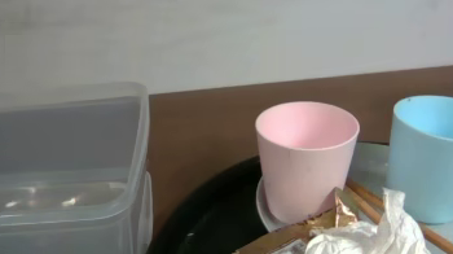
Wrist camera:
Please work out how wide the pink cup at pixel (306, 156) is. Use cm. Tell me briefly.
=> I'd put it at 6.6cm.
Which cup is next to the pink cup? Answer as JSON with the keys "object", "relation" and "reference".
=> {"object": "light blue cup", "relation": "next to", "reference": "pink cup"}
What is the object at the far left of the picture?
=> A clear plastic container
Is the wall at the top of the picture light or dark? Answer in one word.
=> Light
I'm curious how long the pink cup at pixel (306, 156) is. Use cm. Tell me briefly.
=> Around 9.6cm long.
